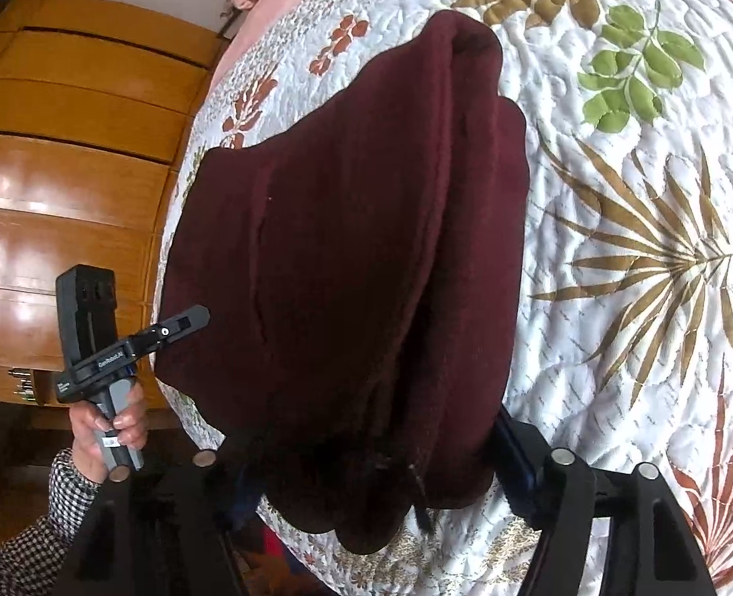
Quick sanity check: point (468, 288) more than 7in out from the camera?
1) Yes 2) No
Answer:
2) No
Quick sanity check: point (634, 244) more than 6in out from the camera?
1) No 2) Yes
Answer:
1) No
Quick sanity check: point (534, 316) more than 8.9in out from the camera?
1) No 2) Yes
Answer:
1) No
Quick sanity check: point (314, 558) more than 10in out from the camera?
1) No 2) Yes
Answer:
1) No
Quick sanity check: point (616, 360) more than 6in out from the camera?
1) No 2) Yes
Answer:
1) No
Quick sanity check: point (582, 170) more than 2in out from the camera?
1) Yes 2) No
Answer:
1) Yes
